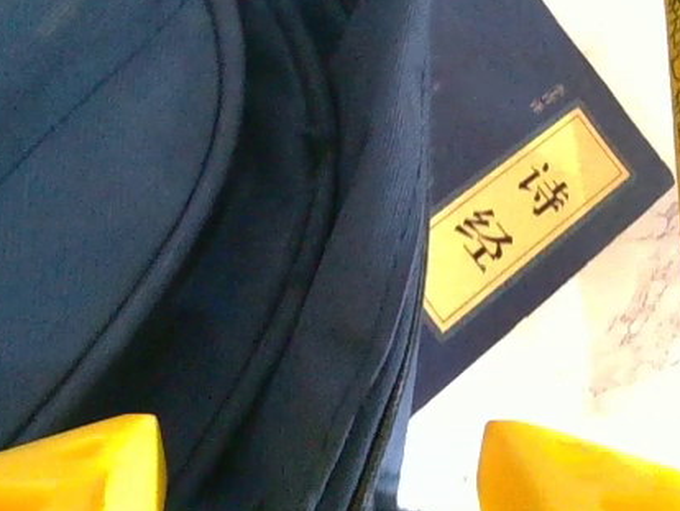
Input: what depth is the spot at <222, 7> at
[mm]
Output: 104 mm
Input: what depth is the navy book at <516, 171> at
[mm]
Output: 216 mm
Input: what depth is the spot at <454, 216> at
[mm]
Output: 205 mm
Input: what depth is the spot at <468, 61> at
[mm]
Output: 217 mm
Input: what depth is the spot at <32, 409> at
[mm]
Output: 91 mm
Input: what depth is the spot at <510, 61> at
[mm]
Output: 224 mm
